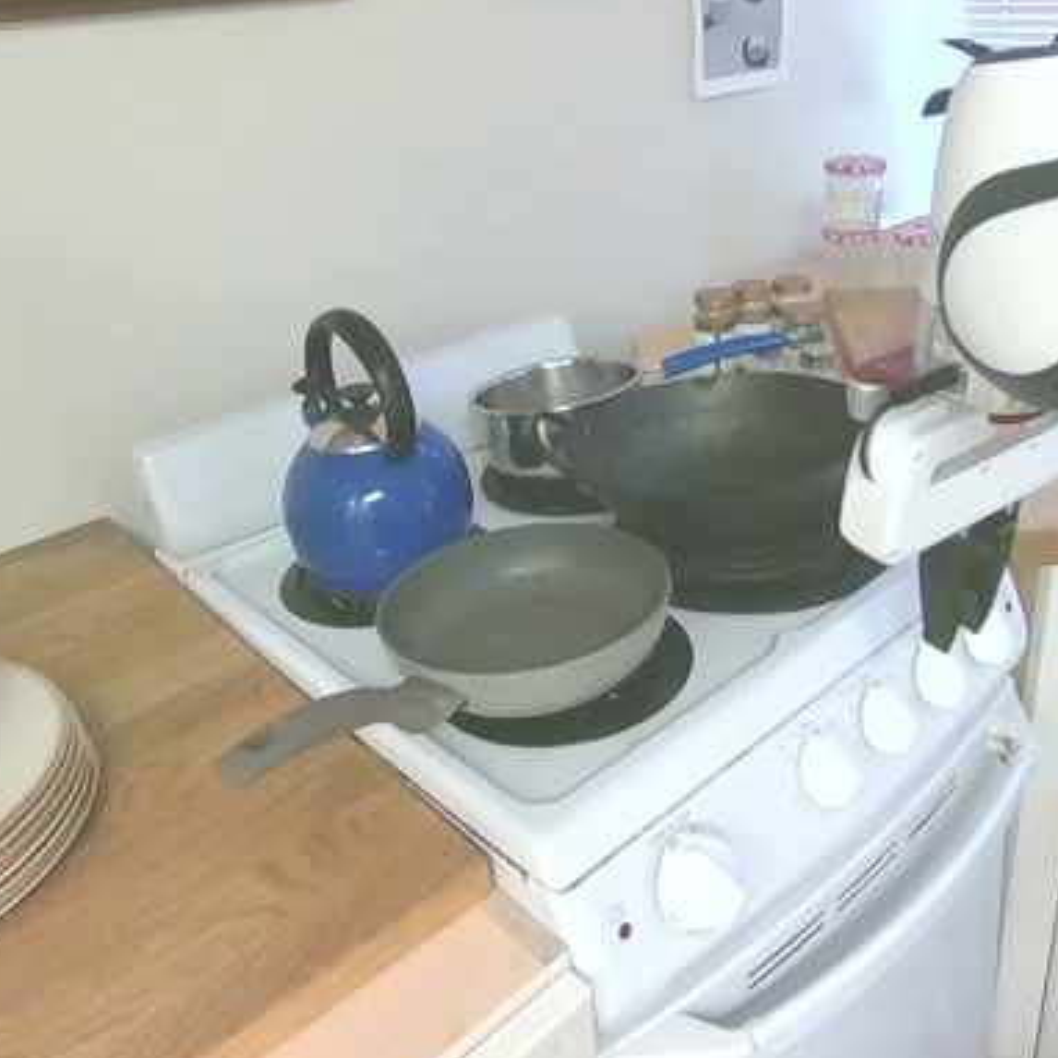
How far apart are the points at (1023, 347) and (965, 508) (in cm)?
18.8
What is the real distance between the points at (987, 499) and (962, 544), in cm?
3.2
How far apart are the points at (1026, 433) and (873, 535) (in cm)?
11.9
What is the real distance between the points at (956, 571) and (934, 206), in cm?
21.3
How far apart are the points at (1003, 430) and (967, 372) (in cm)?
5.6
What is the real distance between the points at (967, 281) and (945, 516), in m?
0.187
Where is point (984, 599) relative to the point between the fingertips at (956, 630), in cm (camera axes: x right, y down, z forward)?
1.3, -2.1, -1.1
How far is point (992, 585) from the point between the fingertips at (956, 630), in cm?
3.7
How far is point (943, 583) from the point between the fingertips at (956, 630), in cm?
5.4
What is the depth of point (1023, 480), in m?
0.624
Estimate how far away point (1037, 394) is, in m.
0.449
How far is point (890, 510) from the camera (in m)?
0.560
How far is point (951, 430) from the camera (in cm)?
56.4
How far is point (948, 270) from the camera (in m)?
0.455
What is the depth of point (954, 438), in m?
0.568
